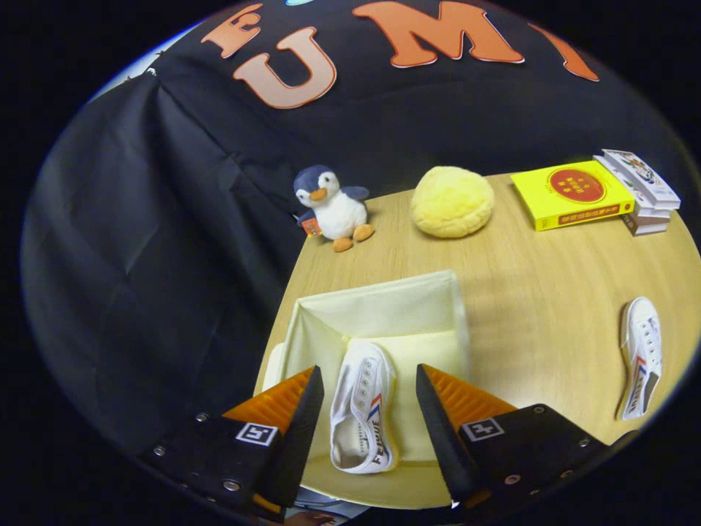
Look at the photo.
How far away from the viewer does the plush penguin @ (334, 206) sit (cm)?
50.3 cm
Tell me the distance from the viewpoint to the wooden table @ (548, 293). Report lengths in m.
0.282 m
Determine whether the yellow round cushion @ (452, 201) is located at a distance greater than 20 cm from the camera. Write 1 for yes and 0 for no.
1
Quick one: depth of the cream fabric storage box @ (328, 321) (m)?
0.309 m
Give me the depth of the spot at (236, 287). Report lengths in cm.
84.4 cm
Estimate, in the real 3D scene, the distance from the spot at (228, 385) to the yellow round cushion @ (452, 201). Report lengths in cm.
99.4 cm
